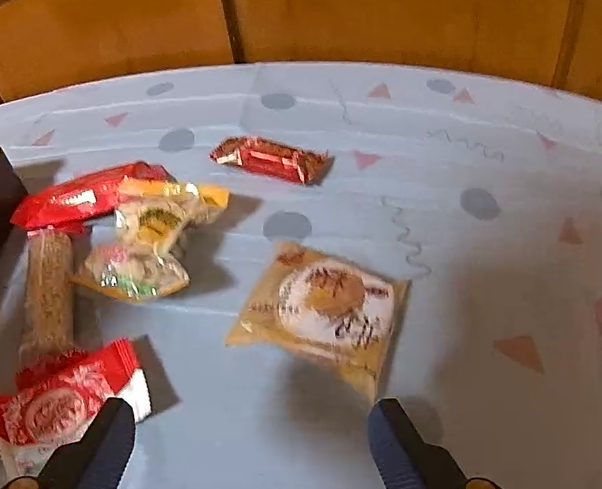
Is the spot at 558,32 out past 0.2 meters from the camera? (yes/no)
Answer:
yes
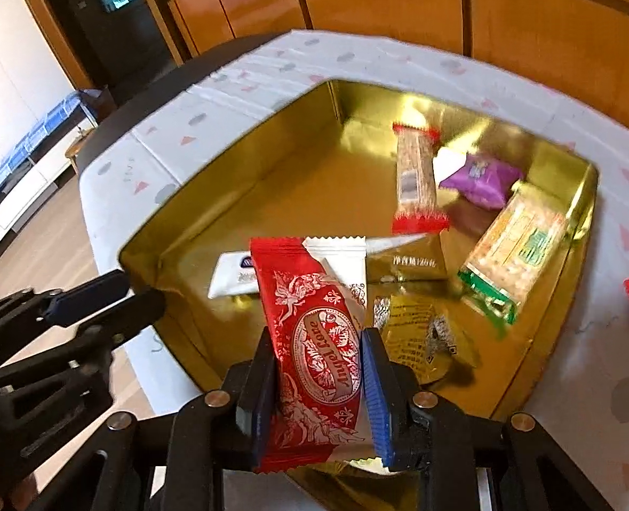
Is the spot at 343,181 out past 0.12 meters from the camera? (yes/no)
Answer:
yes
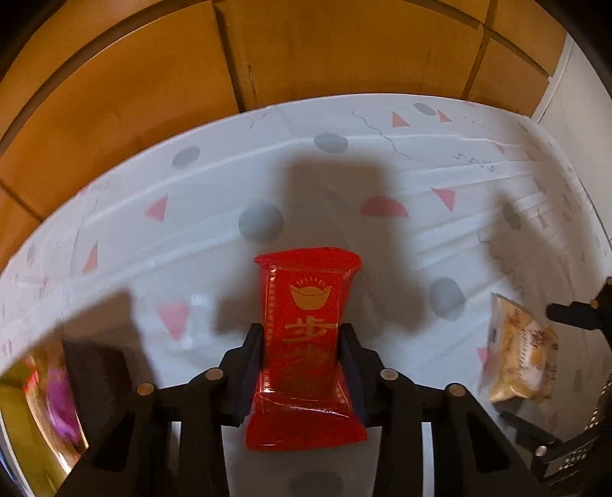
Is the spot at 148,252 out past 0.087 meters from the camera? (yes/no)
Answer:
yes
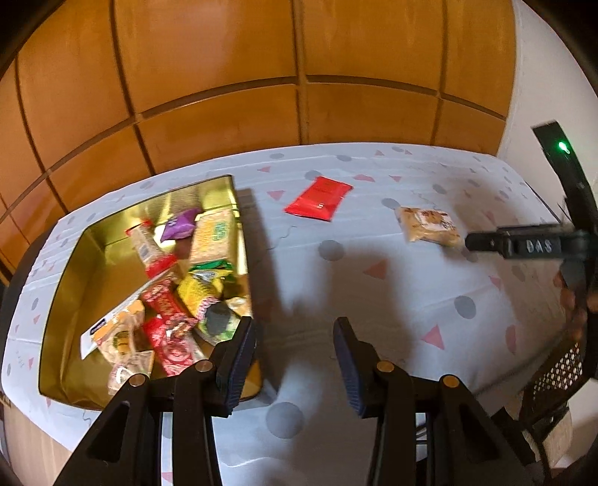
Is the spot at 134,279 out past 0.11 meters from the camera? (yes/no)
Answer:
yes
